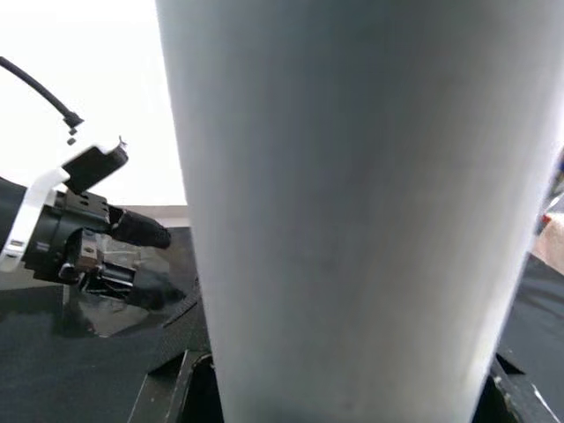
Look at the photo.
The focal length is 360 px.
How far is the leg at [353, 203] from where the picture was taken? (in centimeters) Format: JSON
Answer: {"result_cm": 5}
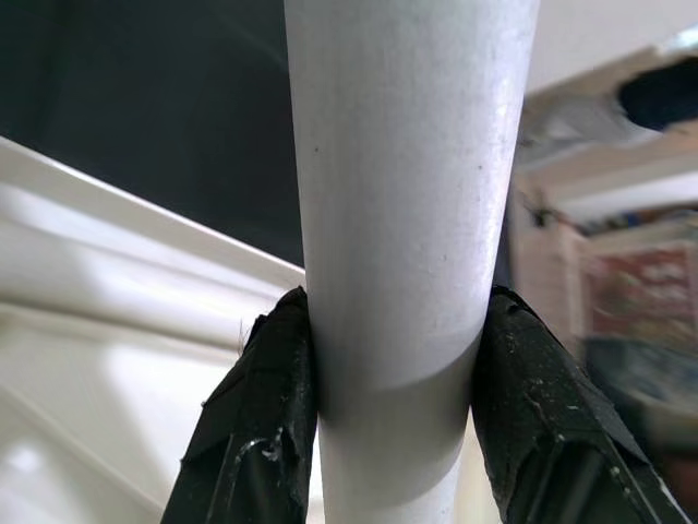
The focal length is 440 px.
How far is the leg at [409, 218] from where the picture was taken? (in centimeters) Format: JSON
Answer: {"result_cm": 6}
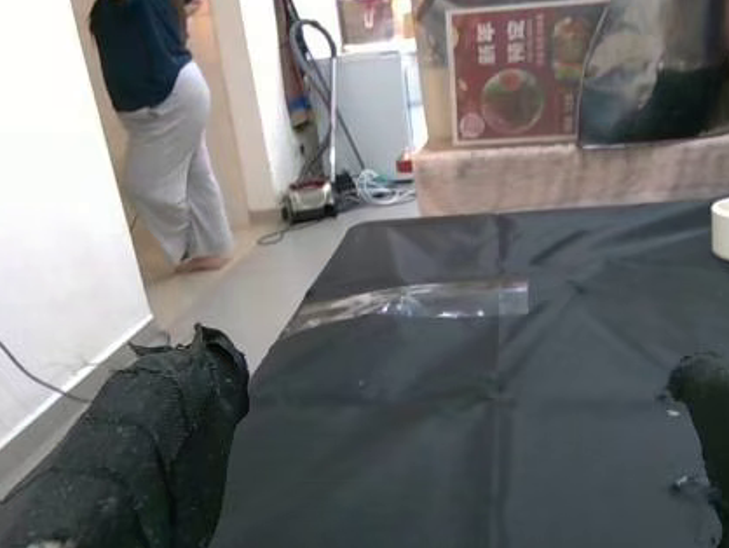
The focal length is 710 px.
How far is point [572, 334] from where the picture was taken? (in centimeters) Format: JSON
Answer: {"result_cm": 41}
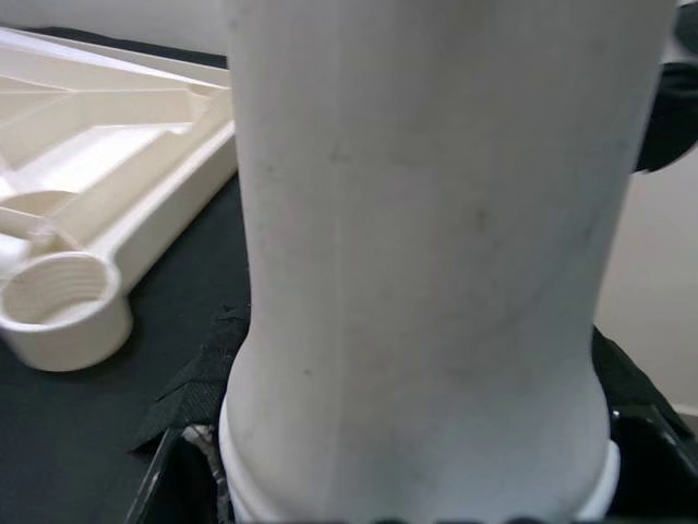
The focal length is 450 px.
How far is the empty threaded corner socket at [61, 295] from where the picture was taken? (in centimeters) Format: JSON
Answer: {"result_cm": 22}
